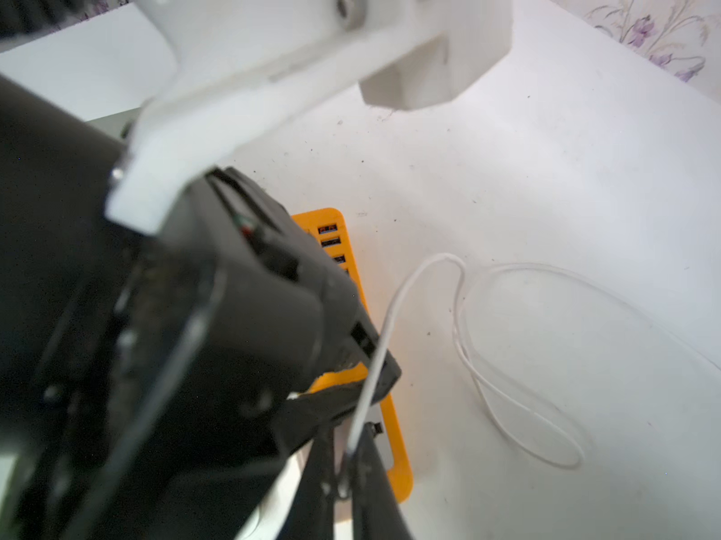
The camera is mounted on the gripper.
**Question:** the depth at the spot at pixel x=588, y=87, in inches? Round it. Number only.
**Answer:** 13

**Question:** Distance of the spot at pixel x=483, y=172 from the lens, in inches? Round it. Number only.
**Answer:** 11

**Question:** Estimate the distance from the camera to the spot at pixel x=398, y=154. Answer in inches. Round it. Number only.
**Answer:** 11

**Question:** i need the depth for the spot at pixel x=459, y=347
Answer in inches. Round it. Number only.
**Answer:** 8

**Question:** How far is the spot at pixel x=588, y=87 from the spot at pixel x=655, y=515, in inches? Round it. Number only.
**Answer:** 13

